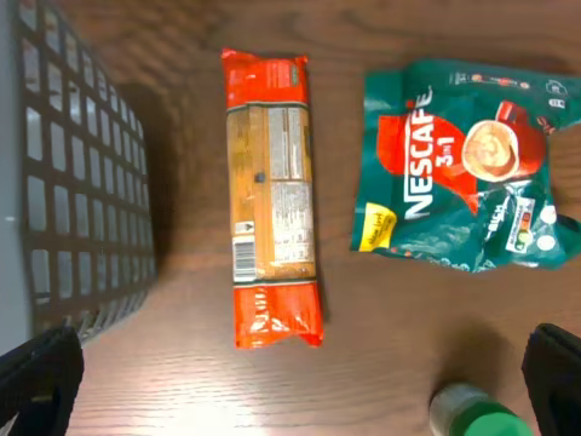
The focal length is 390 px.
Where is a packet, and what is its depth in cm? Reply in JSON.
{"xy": [269, 147], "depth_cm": 39.8}
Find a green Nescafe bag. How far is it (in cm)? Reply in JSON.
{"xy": [456, 210], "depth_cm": 35.3}
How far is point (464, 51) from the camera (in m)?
0.448
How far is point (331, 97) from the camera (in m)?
0.440
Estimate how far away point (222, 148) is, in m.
0.433
